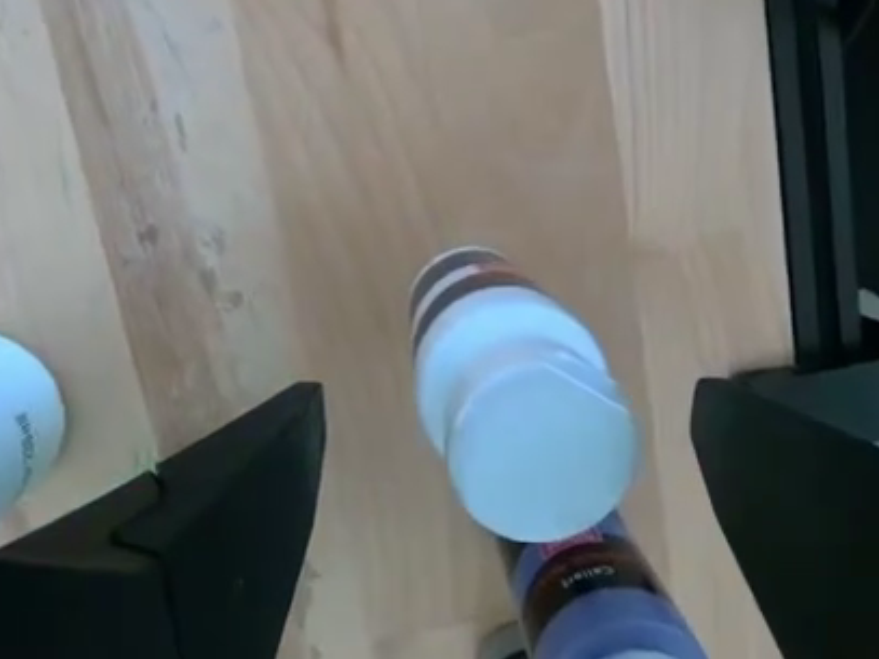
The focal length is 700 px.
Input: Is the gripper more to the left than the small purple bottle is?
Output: yep
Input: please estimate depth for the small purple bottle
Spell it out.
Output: five inches
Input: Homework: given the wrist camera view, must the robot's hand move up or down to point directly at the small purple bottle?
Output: down
